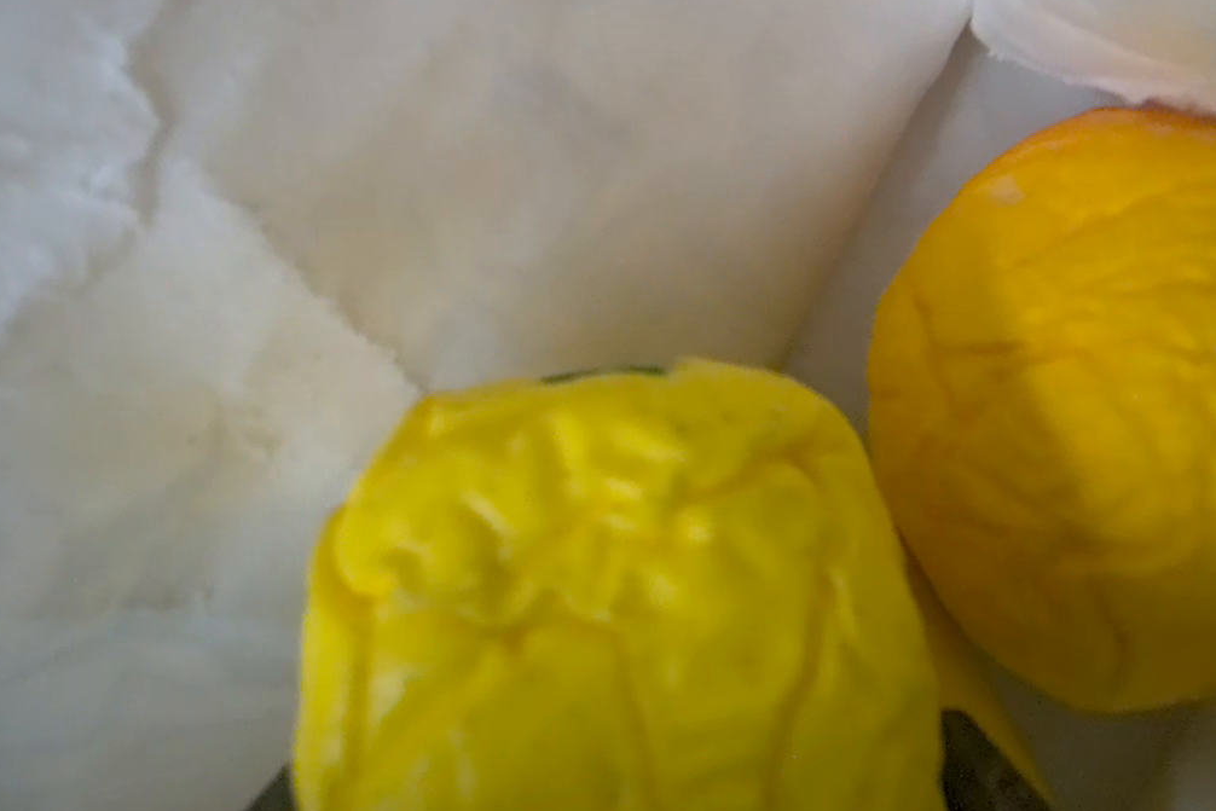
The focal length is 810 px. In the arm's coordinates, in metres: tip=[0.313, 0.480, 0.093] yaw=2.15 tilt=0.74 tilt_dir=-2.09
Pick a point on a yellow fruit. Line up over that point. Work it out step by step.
Yellow fruit: pixel (620, 683)
Going straight down, the gripper lands at: (639, 760)
Error right in the picture ≈ 0.012 m, after correcting for the viewing angle (in raw pixels, the point is left of the landing spot)
Error up in the picture ≈ 0.016 m
Picture right, in the arm's axes = (cos(yaw), sin(yaw)) = (cos(2.15), sin(2.15)) = (-0.547, 0.837)
Picture up, in the arm's axes = (-sin(yaw), cos(yaw)) = (-0.837, -0.547)
Move = error right × picture right + error up × picture up = 0.012 × (-0.547, 0.837) + 0.016 × (-0.837, -0.547) = (-0.020, 0.001) m
New position = tip + move = (0.313, 0.480) + (-0.020, 0.001) = (0.293, 0.481) m
Distance to move = √((-0.020)² + 0.001²) = 0.02002 m
Lined up before moving (within 0.02 m)? 0.02002 ≥ 0.02, so no
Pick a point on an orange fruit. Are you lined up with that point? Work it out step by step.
Orange fruit: pixel (1185, 421)
Going straight down, the gripper lands at: (639, 760)
Error right in the picture ≈ 0.059 m
Error up in the picture ≈ 0.035 m
Picture right, in the arm's axes = (cos(yaw), sin(yaw)) = (cos(2.15), sin(2.15)) = (-0.547, 0.837)
Picture up, in the arm's axes = (-sin(yaw), cos(yaw)) = (-0.837, -0.547)
Move = error right × picture right + error up × picture up = 0.059 × (-0.547, 0.837) + 0.035 × (-0.837, -0.547) = (-0.062, 0.030) m
New position = tip + move = (0.313, 0.480) + (-0.062, 0.030) = (0.251, 0.510) m
Distance to move = √((-0.062)² + 0.030²) = 0.069 m
Lined up (within 0.02 m)? 0.069 ≥ 0.02, so no
